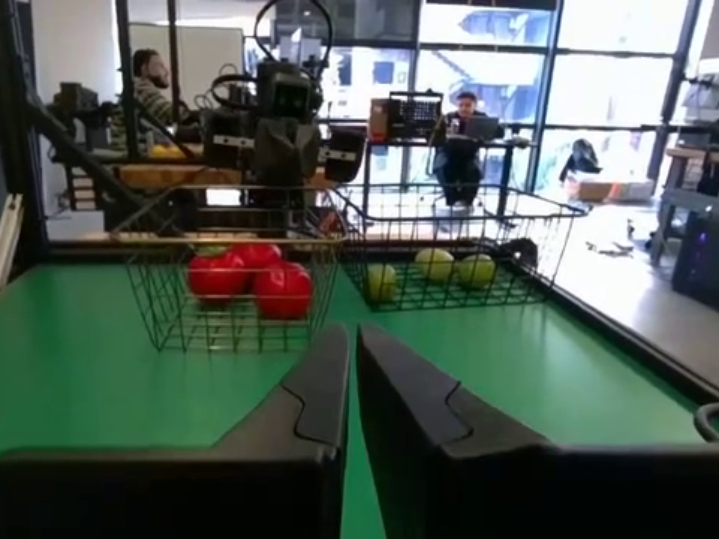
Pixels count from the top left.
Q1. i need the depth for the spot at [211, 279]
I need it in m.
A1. Approximately 0.584 m.

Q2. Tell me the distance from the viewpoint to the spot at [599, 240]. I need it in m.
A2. Approximately 3.993 m.

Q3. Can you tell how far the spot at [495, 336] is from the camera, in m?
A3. Approximately 0.572 m.

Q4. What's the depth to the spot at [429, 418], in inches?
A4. Approximately 2.6 in.

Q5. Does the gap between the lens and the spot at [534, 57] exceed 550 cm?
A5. Nope.

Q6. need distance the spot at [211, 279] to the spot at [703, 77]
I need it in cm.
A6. Approximately 479.1 cm.

